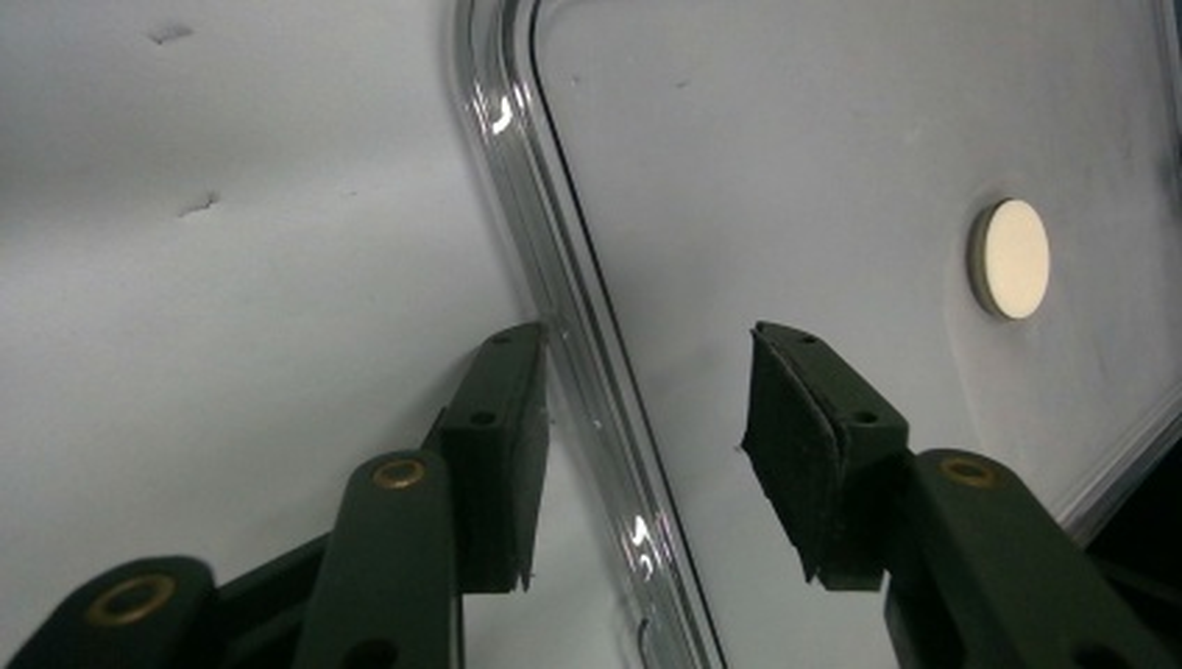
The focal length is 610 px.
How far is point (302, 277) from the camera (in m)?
0.089
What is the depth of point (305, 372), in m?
0.090
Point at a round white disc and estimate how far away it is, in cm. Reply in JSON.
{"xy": [1010, 255], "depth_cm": 18.0}
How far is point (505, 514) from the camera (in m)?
0.068
